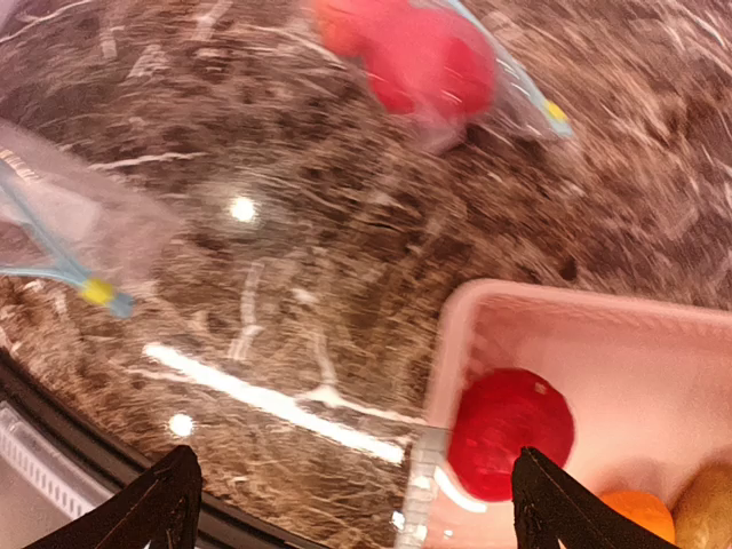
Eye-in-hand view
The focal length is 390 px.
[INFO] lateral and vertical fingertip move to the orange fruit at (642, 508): right 177 millimetres, down 115 millimetres
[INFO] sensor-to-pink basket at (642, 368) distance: 215 millimetres
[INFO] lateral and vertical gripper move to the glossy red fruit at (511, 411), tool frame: right 72 millimetres, down 41 millimetres
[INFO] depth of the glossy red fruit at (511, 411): 165 millimetres
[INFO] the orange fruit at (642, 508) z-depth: 168 millimetres
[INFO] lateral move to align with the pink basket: right 196 millimetres
